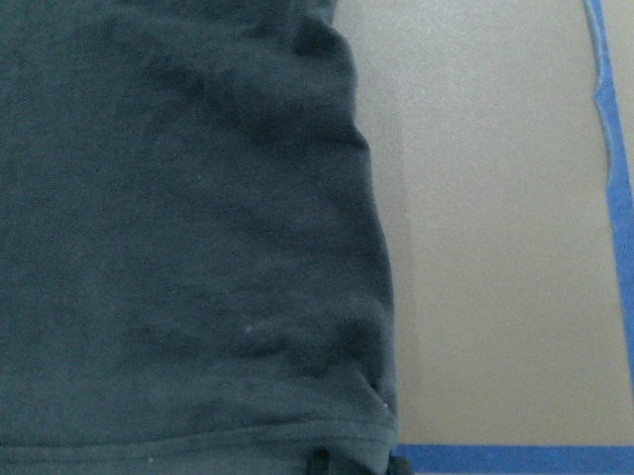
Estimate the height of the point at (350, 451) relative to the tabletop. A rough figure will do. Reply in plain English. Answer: It's 18 millimetres up.
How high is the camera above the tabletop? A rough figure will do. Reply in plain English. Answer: It's 186 millimetres up.
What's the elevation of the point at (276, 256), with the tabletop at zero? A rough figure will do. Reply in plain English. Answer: Its height is 0 millimetres.
